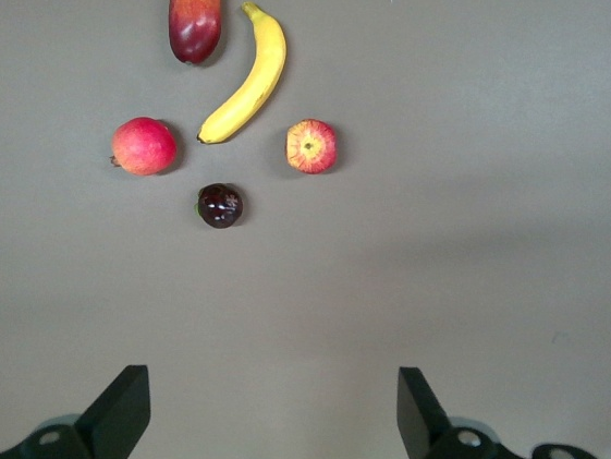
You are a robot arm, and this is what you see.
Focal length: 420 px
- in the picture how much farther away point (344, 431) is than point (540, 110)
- approx. 3.6 inches
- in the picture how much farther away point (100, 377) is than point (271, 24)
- approx. 4.8 inches
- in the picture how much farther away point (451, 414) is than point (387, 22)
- approx. 3.6 inches
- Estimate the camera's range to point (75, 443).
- approx. 4.0 inches
